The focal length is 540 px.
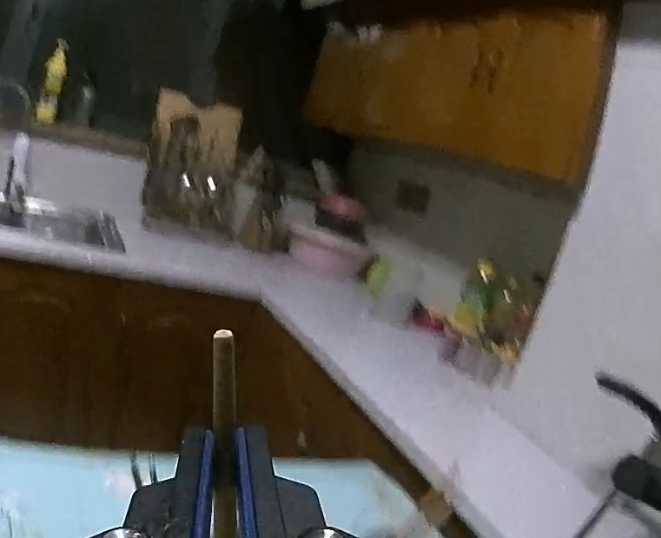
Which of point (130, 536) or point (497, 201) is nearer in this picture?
point (130, 536)

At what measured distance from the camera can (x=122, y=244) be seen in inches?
53.62

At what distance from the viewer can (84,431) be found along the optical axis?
1.270 m

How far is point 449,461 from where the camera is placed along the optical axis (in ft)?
2.492

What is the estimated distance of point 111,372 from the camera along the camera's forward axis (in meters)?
1.258

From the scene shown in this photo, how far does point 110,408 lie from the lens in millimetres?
1286

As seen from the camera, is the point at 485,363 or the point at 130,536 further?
the point at 485,363

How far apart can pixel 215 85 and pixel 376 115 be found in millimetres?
652

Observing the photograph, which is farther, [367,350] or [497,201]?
[497,201]

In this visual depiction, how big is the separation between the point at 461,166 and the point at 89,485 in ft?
4.362

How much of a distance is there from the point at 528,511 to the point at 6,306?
1.155 metres

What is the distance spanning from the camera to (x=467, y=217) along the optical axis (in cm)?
158.0

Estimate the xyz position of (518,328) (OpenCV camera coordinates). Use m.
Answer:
(0.470, 0.139, 1.270)

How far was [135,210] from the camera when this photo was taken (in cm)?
169.0

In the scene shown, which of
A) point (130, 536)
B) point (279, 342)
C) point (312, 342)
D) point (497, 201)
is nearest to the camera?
point (130, 536)

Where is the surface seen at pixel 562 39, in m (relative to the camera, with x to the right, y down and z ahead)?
(0.513, -0.481, 0.993)

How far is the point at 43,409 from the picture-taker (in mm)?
1197

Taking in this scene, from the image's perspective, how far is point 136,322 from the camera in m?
1.255

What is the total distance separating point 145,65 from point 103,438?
1260 millimetres

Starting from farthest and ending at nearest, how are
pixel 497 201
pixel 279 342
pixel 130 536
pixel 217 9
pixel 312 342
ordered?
pixel 217 9 → pixel 497 201 → pixel 279 342 → pixel 312 342 → pixel 130 536

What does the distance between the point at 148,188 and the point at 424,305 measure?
0.915 metres

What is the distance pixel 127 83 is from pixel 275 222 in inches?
28.25

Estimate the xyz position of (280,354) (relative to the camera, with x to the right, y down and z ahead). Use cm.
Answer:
(-11.3, 19.5, 122.3)
